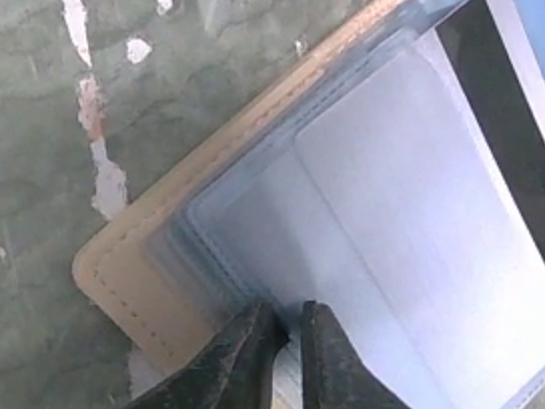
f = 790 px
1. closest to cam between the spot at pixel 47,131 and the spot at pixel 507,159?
The spot at pixel 47,131
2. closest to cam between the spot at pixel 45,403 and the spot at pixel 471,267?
The spot at pixel 45,403
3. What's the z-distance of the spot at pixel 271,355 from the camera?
~5.9 in
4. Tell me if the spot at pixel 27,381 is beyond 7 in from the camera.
Nope
